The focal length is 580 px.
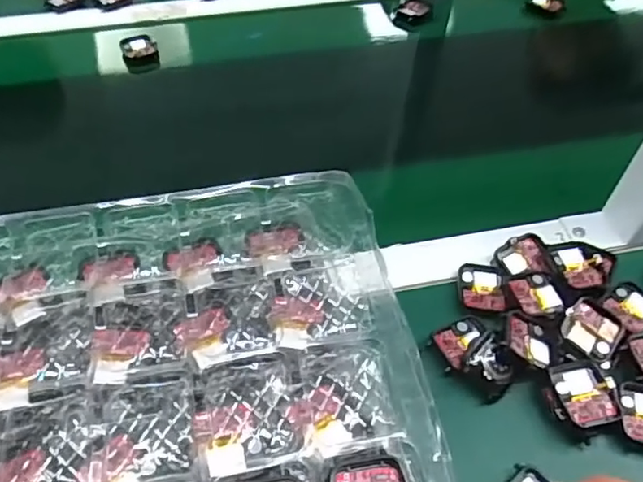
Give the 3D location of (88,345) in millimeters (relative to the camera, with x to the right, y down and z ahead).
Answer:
(-126, 57, 306)

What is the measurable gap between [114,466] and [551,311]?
0.312 metres

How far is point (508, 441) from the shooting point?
15.51 inches

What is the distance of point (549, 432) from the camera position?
38.7cm

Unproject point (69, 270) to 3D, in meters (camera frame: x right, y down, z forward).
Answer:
(-0.153, 0.018, 0.345)

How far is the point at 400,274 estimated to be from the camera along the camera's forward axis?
1.564 ft

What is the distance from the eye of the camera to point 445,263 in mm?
475

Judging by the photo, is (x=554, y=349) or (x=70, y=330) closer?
(x=70, y=330)

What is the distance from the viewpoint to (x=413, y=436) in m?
0.279

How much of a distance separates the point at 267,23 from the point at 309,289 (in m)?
0.469

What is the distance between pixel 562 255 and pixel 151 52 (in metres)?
0.476

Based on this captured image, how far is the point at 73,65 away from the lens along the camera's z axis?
1.020 m

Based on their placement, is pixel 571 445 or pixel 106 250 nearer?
pixel 106 250

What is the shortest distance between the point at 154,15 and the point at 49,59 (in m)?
0.391

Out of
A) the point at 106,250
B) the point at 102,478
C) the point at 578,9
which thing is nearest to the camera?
the point at 102,478

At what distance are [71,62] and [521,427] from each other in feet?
3.139

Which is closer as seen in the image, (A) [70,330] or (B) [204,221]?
(A) [70,330]

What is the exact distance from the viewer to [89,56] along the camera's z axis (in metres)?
1.022

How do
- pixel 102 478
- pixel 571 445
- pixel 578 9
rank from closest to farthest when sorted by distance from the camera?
pixel 102 478 → pixel 571 445 → pixel 578 9

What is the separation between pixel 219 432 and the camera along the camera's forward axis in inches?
11.11

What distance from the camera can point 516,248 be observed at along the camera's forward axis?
1.562ft

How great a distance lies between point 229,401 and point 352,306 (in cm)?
8.4

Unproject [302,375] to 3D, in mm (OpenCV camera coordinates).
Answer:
(-10, 70, 301)
